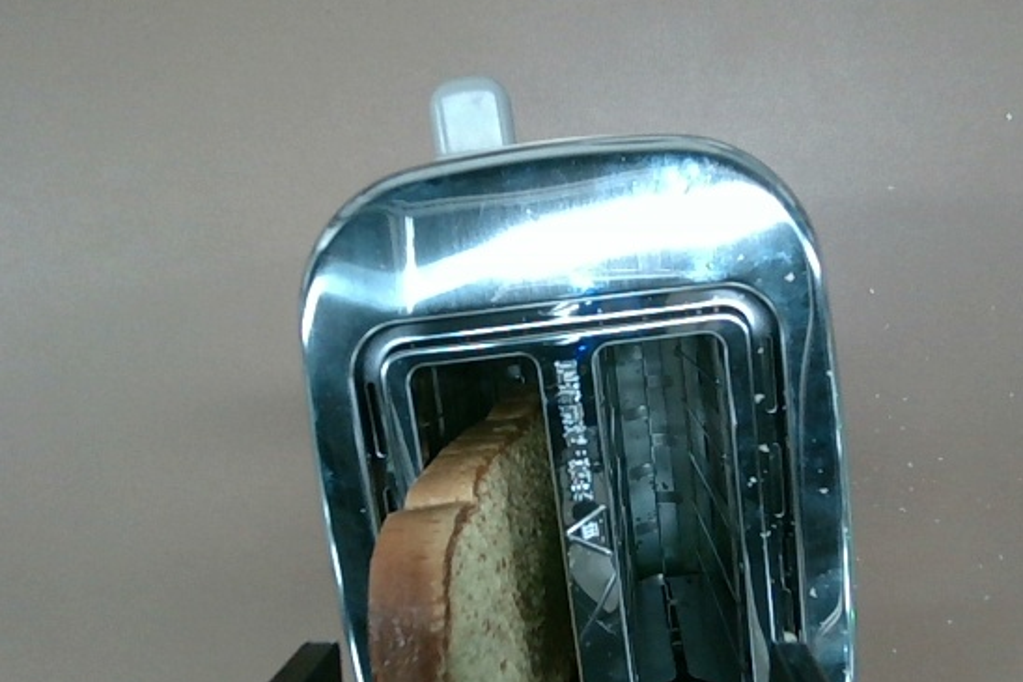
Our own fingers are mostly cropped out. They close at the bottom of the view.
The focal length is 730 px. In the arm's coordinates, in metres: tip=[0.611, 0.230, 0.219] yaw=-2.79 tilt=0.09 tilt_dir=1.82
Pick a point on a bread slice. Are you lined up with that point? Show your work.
Bread slice: pixel (471, 628)
Spot straight below the gripper: (569, 568)
Error right in the image ≈ -0.023 m
Error up in the image ≈ -0.002 m
Image right, in the arm's axes = (cos(yaw), sin(yaw)) = (cos(-2.79), sin(-2.79)) = (-0.939, -0.344)
Image up, in the arm's axes = (-sin(yaw), cos(yaw)) = (0.344, -0.939)
Move = error right × image right + error up × image up = -0.023 × (-0.939, -0.344) + (-0.002) × (0.344, -0.939) = (0.021, 0.010) m
Goal = tip + move = (0.611, 0.230) + (0.021, 0.010) = (0.632, 0.240) m
Distance to move = √(0.021² + 0.010²) = 0.023 m
Lined up (within 0.02 m)? 0.023 ≥ 0.02, so no
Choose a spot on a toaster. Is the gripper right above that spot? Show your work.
Toaster: pixel (631, 281)
Spot straight below the gripper: (569, 568)
Error right in the image ≈ 0.020 m
Error up in the image ≈ 0.082 m
Image right, in the arm's axes = (cos(yaw), sin(yaw)) = (cos(-2.79), sin(-2.79)) = (-0.939, -0.344)
Image up, in the arm's axes = (-sin(yaw), cos(yaw)) = (0.344, -0.939)
Move = error right × image right + error up × image up = 0.020 × (-0.939, -0.344) + 0.082 × (0.344, -0.939) = (0.009, -0.084) m
Goal = tip + move = (0.611, 0.230) + (0.009, -0.084) = (0.620, 0.146) m
Distance to move = √(0.009² + (-0.084)²) = 0.084 m
Lined up (within 0.02 m)? 0.084 ≥ 0.02, so no
